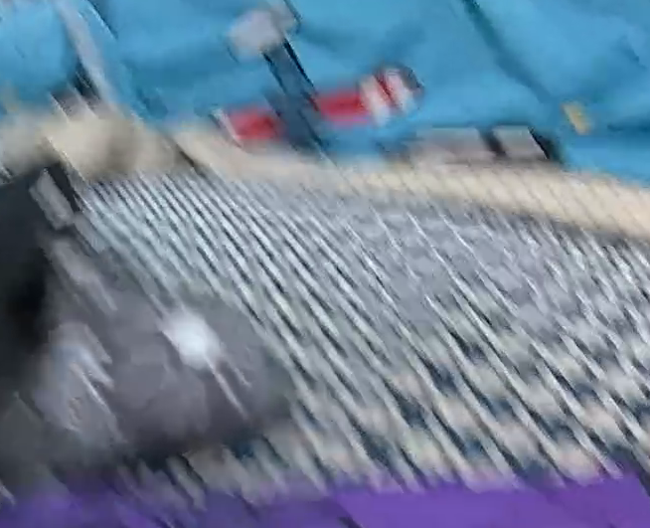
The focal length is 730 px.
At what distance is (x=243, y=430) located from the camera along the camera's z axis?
0.252 meters

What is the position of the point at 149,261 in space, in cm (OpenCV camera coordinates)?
(-10.1, -0.3, 42.6)

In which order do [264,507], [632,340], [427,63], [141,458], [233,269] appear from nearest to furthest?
1. [264,507]
2. [141,458]
3. [632,340]
4. [233,269]
5. [427,63]

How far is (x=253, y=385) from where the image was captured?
24.8 cm

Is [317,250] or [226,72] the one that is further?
[226,72]

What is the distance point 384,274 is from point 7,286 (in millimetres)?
181

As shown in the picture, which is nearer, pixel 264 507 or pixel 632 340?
pixel 264 507

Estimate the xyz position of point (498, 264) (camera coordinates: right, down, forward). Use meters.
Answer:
(0.083, -0.002, 0.351)

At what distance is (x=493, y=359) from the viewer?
288 millimetres

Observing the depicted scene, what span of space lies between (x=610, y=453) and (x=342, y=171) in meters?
0.270

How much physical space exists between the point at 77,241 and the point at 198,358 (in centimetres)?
7.8

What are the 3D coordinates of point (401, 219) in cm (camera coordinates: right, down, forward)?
(4.2, -2.6, 41.2)

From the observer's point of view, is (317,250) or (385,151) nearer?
(317,250)

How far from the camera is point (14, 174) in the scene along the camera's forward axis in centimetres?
35.7

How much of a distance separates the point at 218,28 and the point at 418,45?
0.168m

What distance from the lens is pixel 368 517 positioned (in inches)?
8.23

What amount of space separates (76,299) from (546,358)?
182mm

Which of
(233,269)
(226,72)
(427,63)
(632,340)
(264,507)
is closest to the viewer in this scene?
(264,507)

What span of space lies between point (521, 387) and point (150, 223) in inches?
11.36

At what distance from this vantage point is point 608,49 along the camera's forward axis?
0.367 m

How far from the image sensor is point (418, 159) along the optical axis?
1.439 ft

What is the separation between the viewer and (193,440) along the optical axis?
0.247m

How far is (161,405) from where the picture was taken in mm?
239
